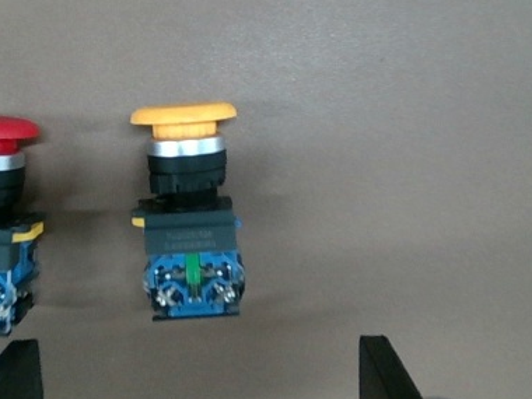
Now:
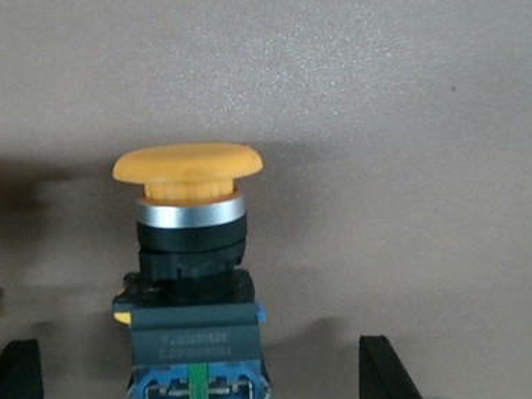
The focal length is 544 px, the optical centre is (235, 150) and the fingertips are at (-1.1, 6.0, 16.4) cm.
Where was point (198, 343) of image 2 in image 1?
[192, 238]
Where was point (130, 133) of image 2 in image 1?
[141, 96]
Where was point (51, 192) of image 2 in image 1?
[84, 140]
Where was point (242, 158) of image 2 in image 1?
[221, 107]
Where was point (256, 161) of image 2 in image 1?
[232, 110]
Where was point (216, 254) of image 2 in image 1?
[203, 175]
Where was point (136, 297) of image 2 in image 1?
[148, 208]
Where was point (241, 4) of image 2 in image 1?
[222, 0]
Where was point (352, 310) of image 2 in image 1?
[309, 227]
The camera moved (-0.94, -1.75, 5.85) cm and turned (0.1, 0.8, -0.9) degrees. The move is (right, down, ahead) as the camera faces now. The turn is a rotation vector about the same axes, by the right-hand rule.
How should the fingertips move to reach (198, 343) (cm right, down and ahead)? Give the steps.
Same point in image 1: (192, 238)
Lens distortion: small
Without the rotation = (192, 238) rotated by (-0.1, -0.8, 0.9) degrees = (183, 238)
Shift in y = 238 - 343 = -105 px
Pixels from centre = 238 - 150 = 88 px
Depth = (focal length * move down - pixels from centre * move ahead) / shift = (544 * (-1.75) - 88 * 5.85) / (-105) = (-952 - 514.8) / (-105) = -1466.8 / (-105) = 14.0 cm
Right of the camera = (x - centre x) * depth / focal length = (198 - 235) * 14.0 / 544 = -1.0 cm
Down from the camera = (y - centre y) * depth / focal length = (343 - 150) * 14.0 / 544 = 5.0 cm
Offset = (right, down, depth) - fingertips = (-1.0, 5.0, 14.0) - (-1.1, 6.0, 16.4) = (0.1, -1.0, -2.4) cm
If I closed now, would that point be between the fingertips? maybe
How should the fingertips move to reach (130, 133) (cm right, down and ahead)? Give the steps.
Same point in image 1: (141, 96)
Lens distortion: small
Without the rotation = (141, 96) rotated by (-0.1, -0.8, 0.9) degrees = (134, 95)
Shift in y = 95 - 133 = -38 px
Pixels from centre = 95 - 150 = -55 px
Depth = (focal length * move down - pixels from centre * move ahead) / shift = (544 * (-1.75) - (-55) * 5.85) / (-38) = (-952 - (-321.75)) / (-38) = -630.25 / (-38) = 16.6 cm
Right of the camera = (x - centre x) * depth / focal length = (130 - 235) * 16.6 / 544 = -3.2 cm
Down from the camera = (y - centre y) * depth / focal length = (133 - 150) * 16.6 / 544 = -0.5 cm
Offset = (right, down, depth) - fingertips = (-3.2, -0.5, 16.6) - (-1.1, 6.0, 16.4) = (-2.1, -6.5, 0.2) cm
If I closed now, would that point be between the fingertips? no
